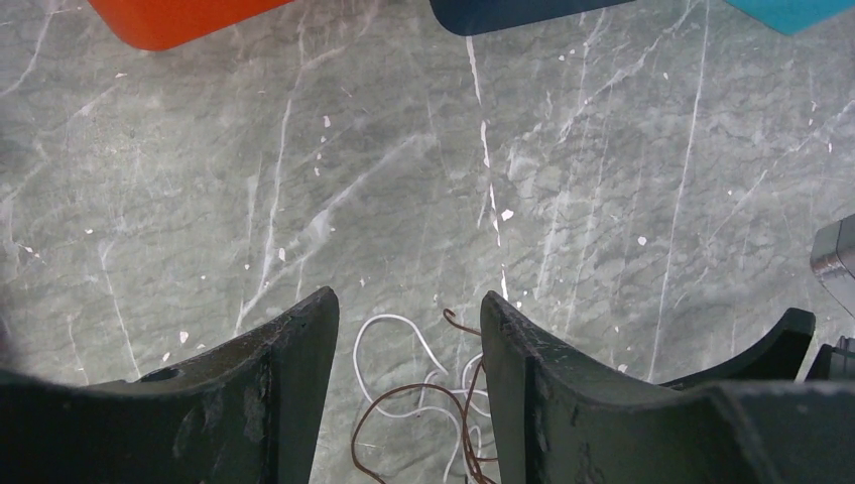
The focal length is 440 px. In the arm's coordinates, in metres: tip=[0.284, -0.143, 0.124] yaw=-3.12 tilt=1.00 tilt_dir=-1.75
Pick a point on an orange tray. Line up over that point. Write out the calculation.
Orange tray: pixel (155, 24)
Where the gripper would land: (358, 288)
Gap right in the image ~ -0.107 m
Gap up in the image ~ 0.129 m
Image right, in the arm's axes = (cos(yaw), sin(yaw)) = (cos(-3.12), sin(-3.12)) = (-1.000, -0.022)
Image up, in the arm's axes = (-sin(yaw), cos(yaw)) = (0.022, -1.000)
Move = gap right * image right + gap up * image up = -0.107 * (-1.000, -0.022) + 0.129 * (0.022, -1.000) = (0.110, -0.127) m
Goal = tip + move = (0.284, -0.143) + (0.110, -0.127) = (0.394, -0.270) m
Distance to move = sqrt(0.110**2 + (-0.127)**2) = 0.168 m
Lined up before moving (within 0.02 m)? 0.168 >= 0.02, so no
